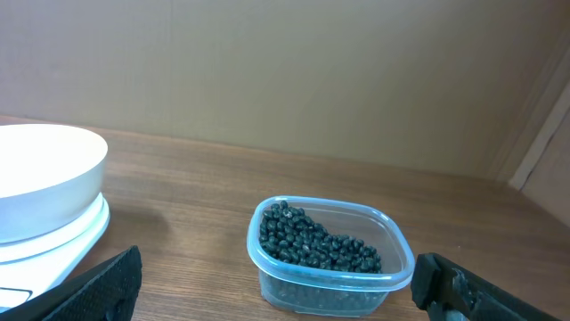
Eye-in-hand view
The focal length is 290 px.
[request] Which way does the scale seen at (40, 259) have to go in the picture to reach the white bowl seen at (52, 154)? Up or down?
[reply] up
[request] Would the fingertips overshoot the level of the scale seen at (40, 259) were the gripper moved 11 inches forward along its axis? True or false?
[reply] true
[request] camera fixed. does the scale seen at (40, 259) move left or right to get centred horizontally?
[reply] right
